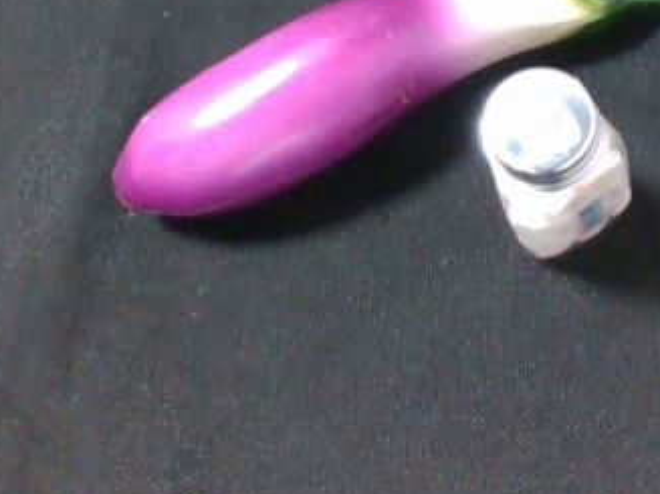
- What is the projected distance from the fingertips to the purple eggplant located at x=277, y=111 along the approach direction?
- approx. 26.1 centimetres
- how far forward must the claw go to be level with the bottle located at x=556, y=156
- approx. 19.3 centimetres
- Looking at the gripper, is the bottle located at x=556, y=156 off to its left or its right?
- right
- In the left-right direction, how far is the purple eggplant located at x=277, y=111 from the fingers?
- 2.7 centimetres to the left
